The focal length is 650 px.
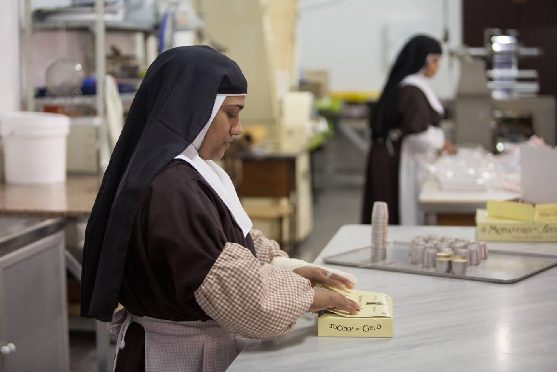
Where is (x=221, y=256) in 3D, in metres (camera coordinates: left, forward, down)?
(0.11, 1.29, 0.14)

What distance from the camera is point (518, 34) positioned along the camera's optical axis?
360 inches

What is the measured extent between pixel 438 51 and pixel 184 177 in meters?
3.42

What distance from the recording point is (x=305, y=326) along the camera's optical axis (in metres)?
1.49

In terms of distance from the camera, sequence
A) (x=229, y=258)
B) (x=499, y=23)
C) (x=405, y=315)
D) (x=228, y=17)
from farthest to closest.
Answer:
(x=499, y=23), (x=228, y=17), (x=405, y=315), (x=229, y=258)

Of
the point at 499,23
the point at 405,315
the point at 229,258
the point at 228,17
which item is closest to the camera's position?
the point at 229,258

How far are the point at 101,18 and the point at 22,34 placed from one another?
0.51 m

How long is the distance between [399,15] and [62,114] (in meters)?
7.78

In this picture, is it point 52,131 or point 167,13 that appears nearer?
point 52,131

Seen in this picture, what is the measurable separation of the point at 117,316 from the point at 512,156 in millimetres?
2593

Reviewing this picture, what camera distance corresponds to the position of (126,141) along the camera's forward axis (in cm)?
145

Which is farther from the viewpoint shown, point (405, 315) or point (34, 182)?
point (34, 182)

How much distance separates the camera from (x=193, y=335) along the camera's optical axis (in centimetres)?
144

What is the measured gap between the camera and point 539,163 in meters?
2.26

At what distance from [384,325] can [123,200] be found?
0.61 metres

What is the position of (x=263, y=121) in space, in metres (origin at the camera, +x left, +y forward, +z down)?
(0.13, 5.76, -0.57)

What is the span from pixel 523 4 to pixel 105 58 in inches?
283

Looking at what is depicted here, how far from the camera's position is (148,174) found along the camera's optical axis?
51.8 inches

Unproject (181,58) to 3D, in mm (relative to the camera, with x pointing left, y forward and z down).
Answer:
(202, 1365, -265)

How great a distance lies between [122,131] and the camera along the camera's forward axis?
56.6 inches

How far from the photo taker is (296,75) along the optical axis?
7.14 metres

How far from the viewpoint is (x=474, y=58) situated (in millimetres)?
5461
